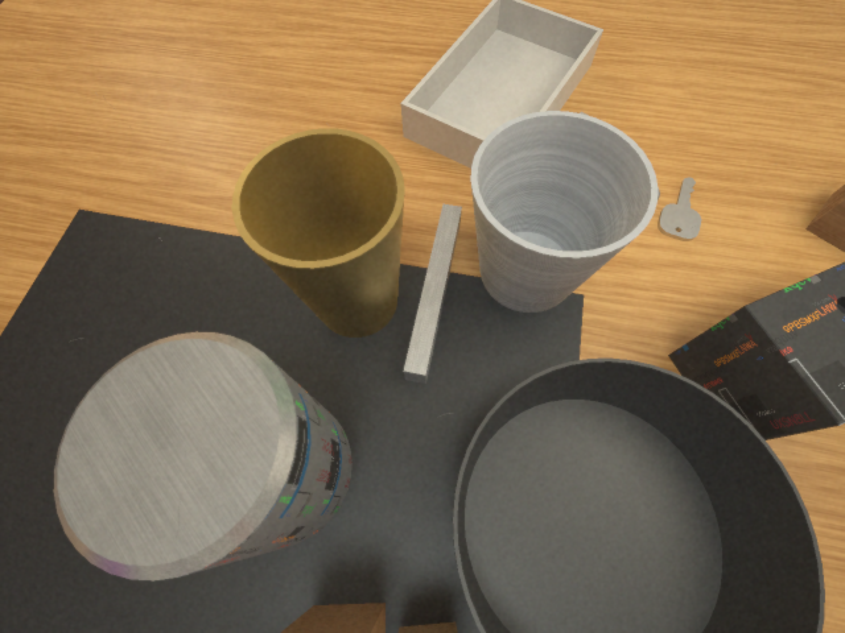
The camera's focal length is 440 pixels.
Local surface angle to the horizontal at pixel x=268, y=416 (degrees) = 0 deg
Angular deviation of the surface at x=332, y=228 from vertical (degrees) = 6 deg
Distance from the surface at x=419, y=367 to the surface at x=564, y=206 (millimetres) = 127 mm
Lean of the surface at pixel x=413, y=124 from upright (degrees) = 0 deg
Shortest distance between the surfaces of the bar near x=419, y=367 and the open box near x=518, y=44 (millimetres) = 46 mm
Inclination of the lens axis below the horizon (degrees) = 67 deg
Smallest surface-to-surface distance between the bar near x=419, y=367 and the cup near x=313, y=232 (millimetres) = 14 mm
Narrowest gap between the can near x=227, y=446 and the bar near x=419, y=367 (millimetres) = 43 mm
